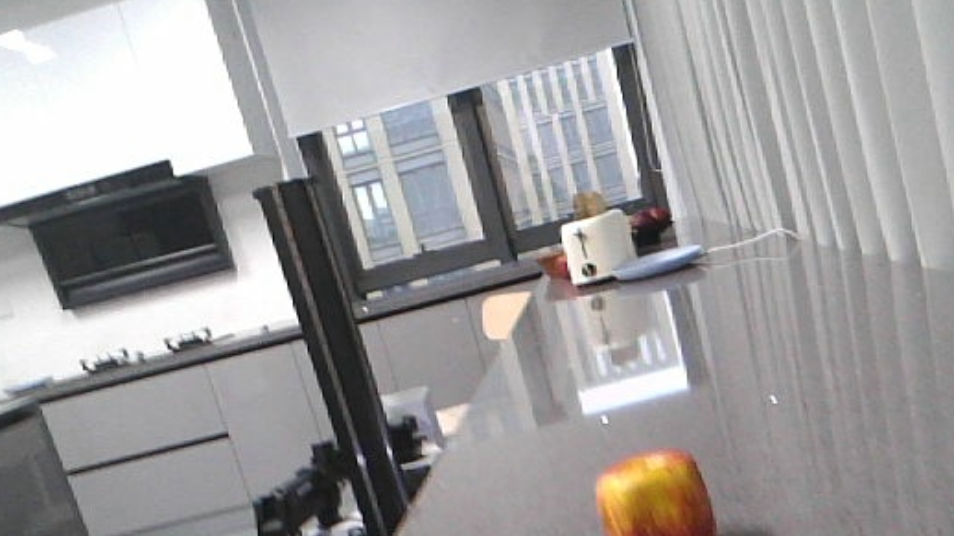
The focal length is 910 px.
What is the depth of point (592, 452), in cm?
83.2
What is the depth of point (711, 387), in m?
0.95
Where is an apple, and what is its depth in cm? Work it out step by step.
Position in the image: (651, 498)
Edges: (604, 534), (709, 499)
Apparent size = sqrt((709 - 604)**2 + (534 - 499)**2) = 111 px
True size ~ 6.2 cm
Distance = focal length * true size / apparent size = 910 * 6.2 / 111 = 50.8 cm
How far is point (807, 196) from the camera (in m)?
1.91
